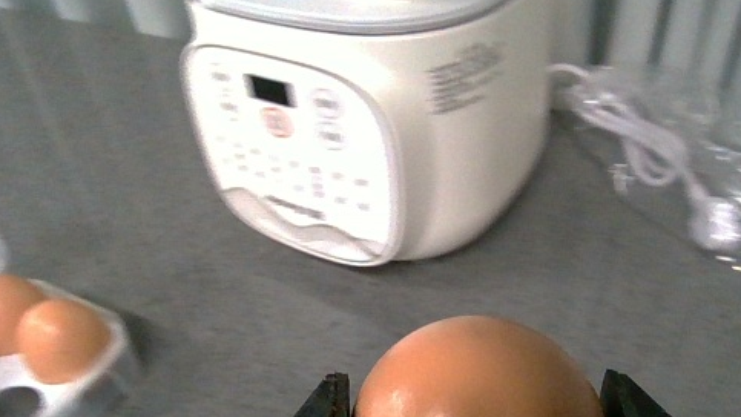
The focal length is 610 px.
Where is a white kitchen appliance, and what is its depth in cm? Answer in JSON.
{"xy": [365, 59], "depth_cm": 29.9}
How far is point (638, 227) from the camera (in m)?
0.436
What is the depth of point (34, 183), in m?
0.530
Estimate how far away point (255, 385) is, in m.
0.351
